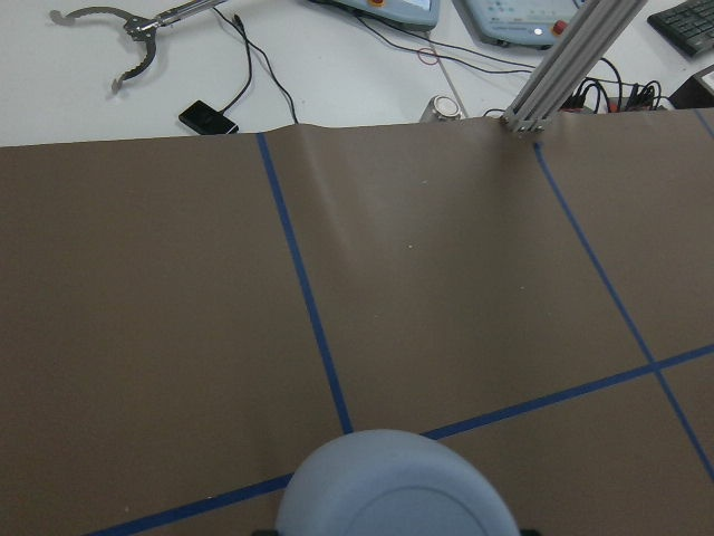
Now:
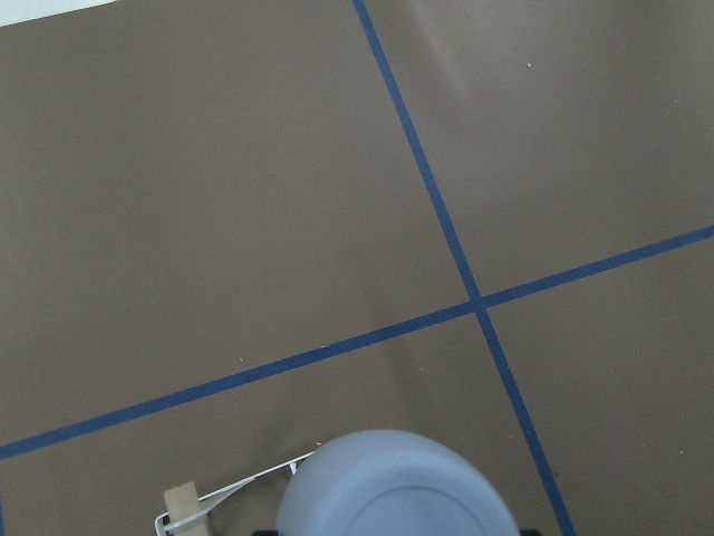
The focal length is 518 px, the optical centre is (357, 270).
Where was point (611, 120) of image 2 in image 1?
[473, 299]
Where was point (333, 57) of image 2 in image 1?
[246, 222]
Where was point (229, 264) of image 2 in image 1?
[126, 410]
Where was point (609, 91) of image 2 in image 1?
[472, 274]
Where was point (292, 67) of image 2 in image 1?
[209, 227]
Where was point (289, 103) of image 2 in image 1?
[202, 259]
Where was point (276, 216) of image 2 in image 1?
[178, 365]
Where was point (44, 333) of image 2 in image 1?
out of view
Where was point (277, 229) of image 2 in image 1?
[177, 378]
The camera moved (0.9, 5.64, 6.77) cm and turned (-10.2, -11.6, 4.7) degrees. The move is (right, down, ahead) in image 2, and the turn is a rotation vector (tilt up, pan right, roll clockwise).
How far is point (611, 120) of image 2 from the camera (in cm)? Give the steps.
Same point in image 1: (473, 299)
Lens distortion: small
With the camera's turn undone = (473, 299) rotated by (10.2, 11.6, -4.7) degrees = (590, 190)
Disparity in y = 190 - 120 = 70 px
Pixels from centre = 190 - 270 = -80 px
Depth = (focal length × move down - pixels from centre × move ahead) / disparity = (518 × 5.64 - (-80) × 6.77) / 70 = (2921.52 - (-541.6)) / 70 = 3463.12 / 70 = 49.5 cm
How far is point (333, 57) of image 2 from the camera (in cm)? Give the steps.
Same point in image 1: (246, 222)
Lens distortion: small
With the camera's turn undone = (246, 222) rotated by (10.2, 11.6, -4.7) degrees = (344, 134)
Disparity in y = 134 - 57 = 77 px
Pixels from centre = 134 - 270 = -136 px
Depth = (focal length × move down - pixels from centre × move ahead) / disparity = (518 × 5.64 - (-136) × 6.77) / 77 = (2921.52 - (-920.72)) / 77 = 3842.24 / 77 = 49.9 cm
